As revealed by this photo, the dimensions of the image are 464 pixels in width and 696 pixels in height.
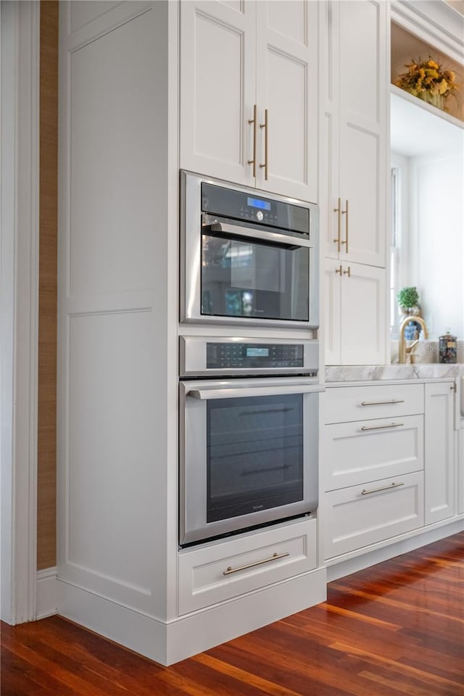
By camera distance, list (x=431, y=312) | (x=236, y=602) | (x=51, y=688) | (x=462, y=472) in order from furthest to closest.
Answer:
(x=431, y=312), (x=462, y=472), (x=236, y=602), (x=51, y=688)

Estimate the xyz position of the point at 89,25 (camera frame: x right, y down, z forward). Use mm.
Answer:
(-499, -1129, 2359)

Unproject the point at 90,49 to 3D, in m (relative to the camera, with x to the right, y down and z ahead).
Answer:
(-0.49, -1.05, 2.36)

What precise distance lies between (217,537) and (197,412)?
16.9 inches

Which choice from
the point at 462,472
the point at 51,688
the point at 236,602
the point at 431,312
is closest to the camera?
the point at 51,688

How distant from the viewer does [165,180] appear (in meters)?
2.03

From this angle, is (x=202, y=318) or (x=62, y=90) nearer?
(x=202, y=318)

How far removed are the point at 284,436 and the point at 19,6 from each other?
1802mm

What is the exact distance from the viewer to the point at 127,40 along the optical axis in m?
2.19

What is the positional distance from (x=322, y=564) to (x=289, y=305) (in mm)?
1000

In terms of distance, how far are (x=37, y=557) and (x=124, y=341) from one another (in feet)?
2.93

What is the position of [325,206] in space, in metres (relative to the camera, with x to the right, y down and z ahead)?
(0.36, -0.55, 2.60)

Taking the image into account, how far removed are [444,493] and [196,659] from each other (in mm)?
1840

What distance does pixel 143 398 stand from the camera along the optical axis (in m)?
2.11

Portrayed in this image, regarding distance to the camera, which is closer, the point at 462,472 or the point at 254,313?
the point at 254,313

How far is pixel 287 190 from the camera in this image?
2443 millimetres

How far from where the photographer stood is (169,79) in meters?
2.02

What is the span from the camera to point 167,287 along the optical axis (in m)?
2.01

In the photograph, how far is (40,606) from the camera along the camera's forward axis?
2.41 m

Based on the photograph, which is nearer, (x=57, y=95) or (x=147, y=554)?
(x=147, y=554)

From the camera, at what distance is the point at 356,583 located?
276cm

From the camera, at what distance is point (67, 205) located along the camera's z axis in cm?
246

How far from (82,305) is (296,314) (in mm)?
767
